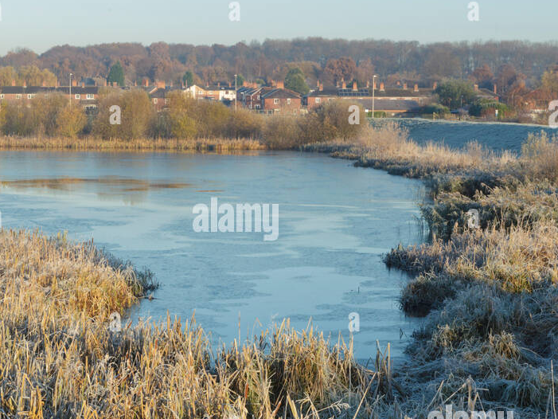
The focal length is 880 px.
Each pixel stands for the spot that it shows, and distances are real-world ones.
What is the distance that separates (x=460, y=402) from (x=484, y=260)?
5916 millimetres

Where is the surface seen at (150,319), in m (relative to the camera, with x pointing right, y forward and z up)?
(-1.24, 8.38, -1.06)

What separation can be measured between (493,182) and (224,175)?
14.2 m

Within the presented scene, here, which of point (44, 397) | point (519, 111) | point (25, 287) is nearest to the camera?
point (44, 397)

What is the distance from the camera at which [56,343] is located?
299 inches

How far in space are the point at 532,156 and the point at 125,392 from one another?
59.8 ft

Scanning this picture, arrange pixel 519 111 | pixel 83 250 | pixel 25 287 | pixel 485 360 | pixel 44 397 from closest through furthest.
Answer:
pixel 44 397
pixel 485 360
pixel 25 287
pixel 83 250
pixel 519 111

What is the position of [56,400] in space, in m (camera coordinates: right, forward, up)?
(-1.54, 5.91, -1.31)

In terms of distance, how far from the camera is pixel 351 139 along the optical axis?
1987 inches

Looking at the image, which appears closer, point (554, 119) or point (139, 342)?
point (139, 342)

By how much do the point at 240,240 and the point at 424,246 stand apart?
12.9 feet

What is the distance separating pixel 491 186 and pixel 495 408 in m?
15.1

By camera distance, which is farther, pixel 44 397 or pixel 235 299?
pixel 235 299

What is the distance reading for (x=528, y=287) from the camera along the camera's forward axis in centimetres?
1043

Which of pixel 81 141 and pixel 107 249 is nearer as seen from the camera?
pixel 107 249

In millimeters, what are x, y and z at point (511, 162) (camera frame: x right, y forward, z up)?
(6475, 24896, 1308)

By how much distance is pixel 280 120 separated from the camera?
175ft

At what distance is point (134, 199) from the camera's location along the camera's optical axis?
966 inches

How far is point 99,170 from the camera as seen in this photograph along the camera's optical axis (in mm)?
35318

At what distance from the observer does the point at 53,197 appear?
24.7m

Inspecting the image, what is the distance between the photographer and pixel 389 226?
20.2 metres

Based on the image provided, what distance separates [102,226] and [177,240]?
2458 millimetres

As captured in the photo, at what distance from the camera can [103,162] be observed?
132 ft
